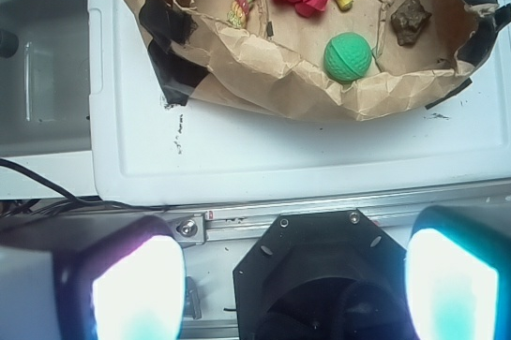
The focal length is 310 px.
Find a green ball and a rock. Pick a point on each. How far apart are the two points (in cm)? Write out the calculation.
Green ball: pixel (349, 57), depth ~ 26.4 cm
Rock: pixel (412, 22), depth ~ 26.6 cm
Offset in the image plane ~ 6.5 cm
Depth offset = 26.6 - 26.4 = 0.2 cm
Distance = sqrt(offset in the image plane**2 + depth offset**2) = sqrt(6.5**2 + 0.2**2) = 6.5 cm
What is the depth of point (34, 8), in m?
0.295
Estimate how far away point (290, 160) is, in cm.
27.9
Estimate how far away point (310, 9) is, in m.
0.282
